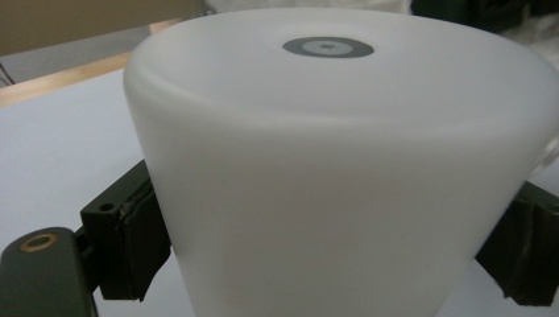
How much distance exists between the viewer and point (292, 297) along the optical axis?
0.060 m

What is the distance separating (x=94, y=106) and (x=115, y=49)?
176.6 cm

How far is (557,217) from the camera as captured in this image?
0.058 m

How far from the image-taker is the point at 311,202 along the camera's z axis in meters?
0.046

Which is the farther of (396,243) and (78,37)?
(78,37)

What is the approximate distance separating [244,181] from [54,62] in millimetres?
1865

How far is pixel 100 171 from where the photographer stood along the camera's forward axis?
22.5 centimetres

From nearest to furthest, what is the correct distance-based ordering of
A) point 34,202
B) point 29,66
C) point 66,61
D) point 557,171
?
point 34,202
point 557,171
point 29,66
point 66,61

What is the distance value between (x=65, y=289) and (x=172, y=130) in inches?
1.35

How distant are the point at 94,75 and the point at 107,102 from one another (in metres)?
0.112

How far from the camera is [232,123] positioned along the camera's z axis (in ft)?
0.138

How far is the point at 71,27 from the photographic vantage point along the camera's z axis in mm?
1285

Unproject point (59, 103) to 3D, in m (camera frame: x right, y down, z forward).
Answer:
(-0.230, -0.057, 0.299)

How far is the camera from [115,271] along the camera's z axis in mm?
70

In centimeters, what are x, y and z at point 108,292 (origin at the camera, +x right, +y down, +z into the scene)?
(-4.3, 3.5, 7.3)

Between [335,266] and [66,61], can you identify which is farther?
[66,61]

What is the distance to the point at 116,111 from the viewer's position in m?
0.291
